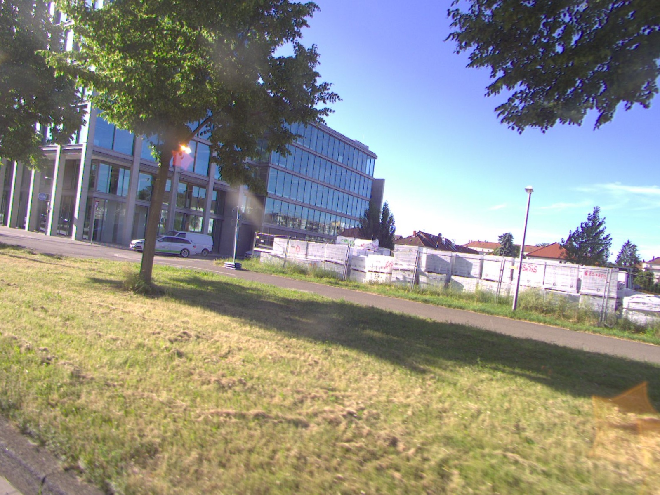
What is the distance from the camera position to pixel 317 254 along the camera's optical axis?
21847 millimetres

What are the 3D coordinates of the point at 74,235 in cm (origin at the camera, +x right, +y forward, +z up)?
(-2027, 3294, 93)

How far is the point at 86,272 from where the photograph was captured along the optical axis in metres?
11.9

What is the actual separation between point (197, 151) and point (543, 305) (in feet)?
117

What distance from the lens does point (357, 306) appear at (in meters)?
11.9

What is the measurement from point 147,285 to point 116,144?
3081cm

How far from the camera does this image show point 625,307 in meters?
14.4

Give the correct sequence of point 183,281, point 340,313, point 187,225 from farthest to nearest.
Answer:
point 187,225 → point 183,281 → point 340,313

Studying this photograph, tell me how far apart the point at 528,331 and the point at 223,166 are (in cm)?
942

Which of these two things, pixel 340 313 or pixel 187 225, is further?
pixel 187 225

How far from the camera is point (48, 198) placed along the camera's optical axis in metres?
39.7

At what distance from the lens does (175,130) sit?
9.12 meters

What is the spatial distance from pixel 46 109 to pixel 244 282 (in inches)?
339

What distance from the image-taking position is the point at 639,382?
681 cm

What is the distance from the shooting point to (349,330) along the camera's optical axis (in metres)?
8.18

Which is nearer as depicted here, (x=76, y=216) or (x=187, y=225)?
(x=76, y=216)

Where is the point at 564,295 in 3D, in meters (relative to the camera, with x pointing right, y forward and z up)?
(8.68, 14.81, -1.73)

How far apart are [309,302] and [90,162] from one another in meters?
29.9

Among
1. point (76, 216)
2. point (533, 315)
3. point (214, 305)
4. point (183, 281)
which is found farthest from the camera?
point (76, 216)

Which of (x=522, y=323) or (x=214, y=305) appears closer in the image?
(x=214, y=305)

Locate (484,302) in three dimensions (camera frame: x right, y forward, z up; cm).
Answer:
(607, 1581, -209)

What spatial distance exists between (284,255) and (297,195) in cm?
3070

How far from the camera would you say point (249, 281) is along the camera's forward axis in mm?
14262
